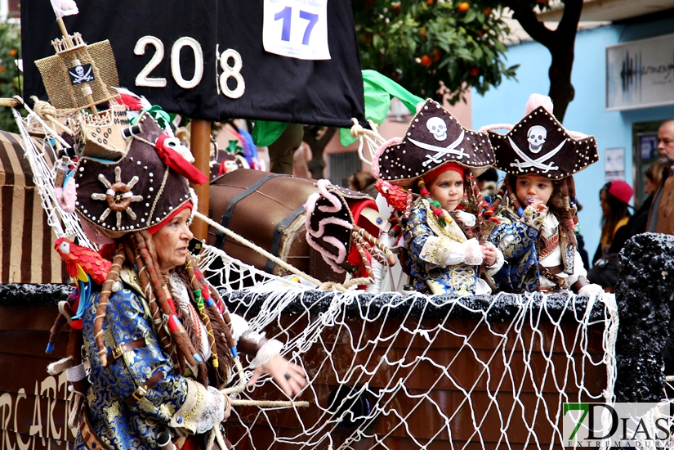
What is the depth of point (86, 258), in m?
4.887
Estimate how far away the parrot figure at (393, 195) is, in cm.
734.4
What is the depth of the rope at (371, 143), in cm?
866.4
